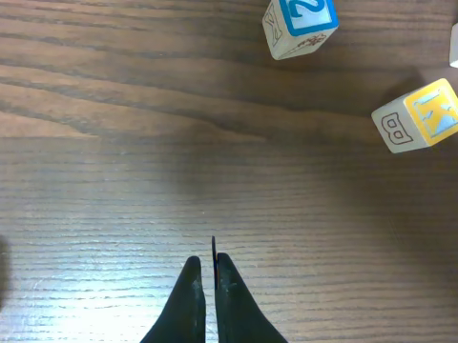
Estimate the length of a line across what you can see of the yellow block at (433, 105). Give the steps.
Real span: about 2.9 cm
Opposite edges: (424, 88), (449, 134)
Apparent span = sqrt((449 - 424)^2 + (134 - 88)^2) = 52 px
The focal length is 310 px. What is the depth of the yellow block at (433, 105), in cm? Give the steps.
Distance = focal length * real span / apparent span = 310 * 2.9 / 52 = 17.3 cm
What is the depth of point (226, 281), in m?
0.074
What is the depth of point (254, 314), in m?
0.061
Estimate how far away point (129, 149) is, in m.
0.185
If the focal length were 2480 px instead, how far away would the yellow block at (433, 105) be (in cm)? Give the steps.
Distance = focal length * real span / apparent span = 2480 * 2.9 / 52 = 138.3 cm
